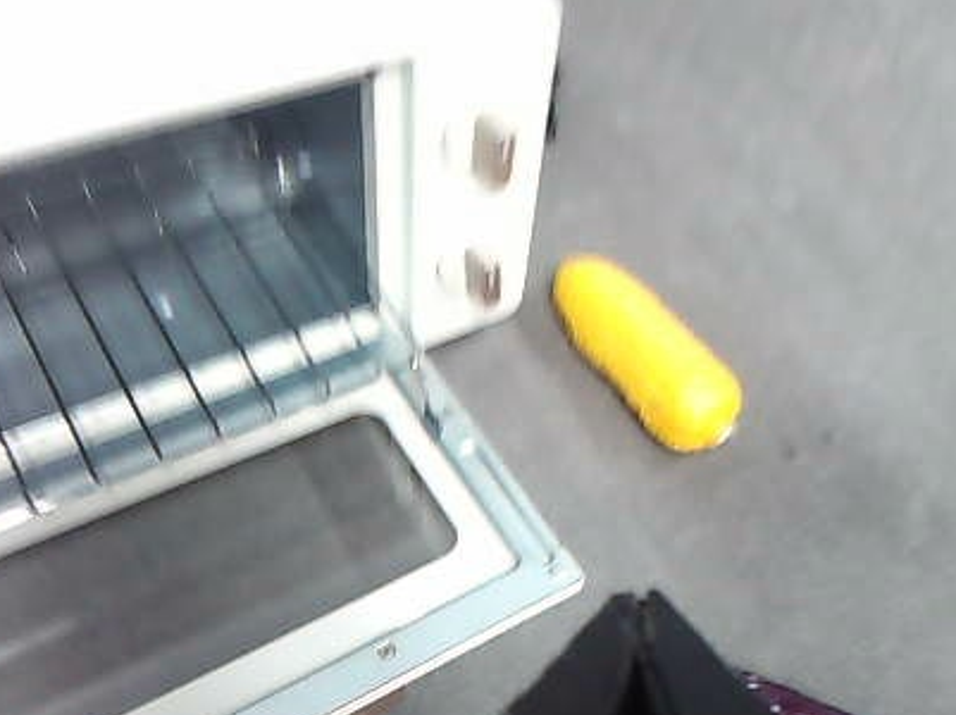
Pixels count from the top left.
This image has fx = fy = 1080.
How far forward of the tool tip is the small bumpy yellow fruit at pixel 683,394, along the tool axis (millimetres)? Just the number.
401

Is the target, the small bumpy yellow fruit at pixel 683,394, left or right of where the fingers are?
right

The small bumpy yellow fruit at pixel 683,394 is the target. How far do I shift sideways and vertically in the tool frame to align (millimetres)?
right 23 and down 110

